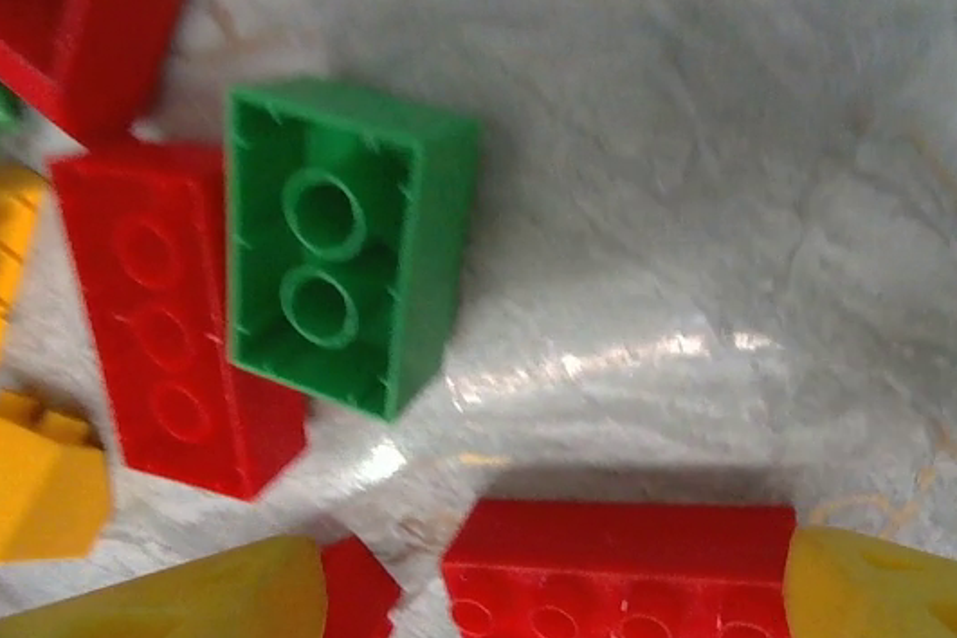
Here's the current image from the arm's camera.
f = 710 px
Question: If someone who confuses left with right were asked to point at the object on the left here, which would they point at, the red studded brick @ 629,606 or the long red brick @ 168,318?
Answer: the red studded brick

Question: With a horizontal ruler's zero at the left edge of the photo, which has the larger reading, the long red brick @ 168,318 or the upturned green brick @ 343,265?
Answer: the upturned green brick

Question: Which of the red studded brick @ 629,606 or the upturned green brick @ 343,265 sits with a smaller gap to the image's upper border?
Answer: the upturned green brick

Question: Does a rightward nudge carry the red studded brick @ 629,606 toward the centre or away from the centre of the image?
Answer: away from the centre

